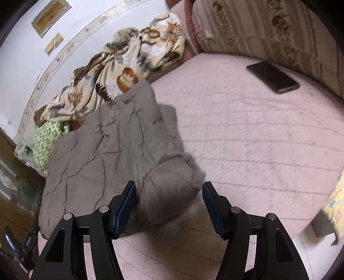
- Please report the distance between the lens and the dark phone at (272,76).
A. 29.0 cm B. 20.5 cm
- B
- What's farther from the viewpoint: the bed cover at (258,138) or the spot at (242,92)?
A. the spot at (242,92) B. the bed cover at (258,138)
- A
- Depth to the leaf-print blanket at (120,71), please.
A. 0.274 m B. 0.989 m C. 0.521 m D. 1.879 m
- C
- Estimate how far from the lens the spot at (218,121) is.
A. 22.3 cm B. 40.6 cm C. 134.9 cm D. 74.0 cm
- A
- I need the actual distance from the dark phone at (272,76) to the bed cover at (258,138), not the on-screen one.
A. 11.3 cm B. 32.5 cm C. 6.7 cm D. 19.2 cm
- D
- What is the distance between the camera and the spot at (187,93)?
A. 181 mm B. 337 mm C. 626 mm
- B
